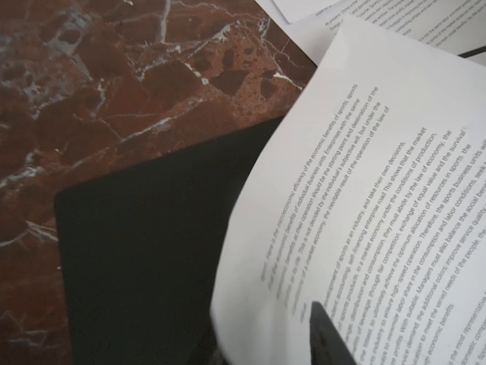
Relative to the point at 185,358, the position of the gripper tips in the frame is higher.
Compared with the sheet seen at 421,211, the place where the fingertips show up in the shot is lower.
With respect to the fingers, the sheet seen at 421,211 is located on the right.
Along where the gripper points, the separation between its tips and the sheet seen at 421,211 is 76 mm.
